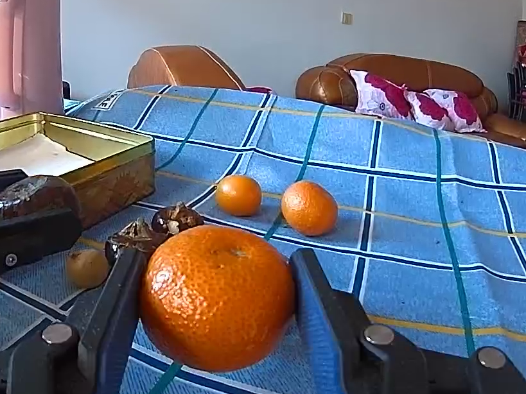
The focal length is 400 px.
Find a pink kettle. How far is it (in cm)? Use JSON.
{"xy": [18, 60], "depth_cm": 47.2}
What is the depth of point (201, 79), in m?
1.451
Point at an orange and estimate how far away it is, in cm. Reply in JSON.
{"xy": [218, 292], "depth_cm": 9.4}
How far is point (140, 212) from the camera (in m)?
0.341
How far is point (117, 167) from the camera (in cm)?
32.6
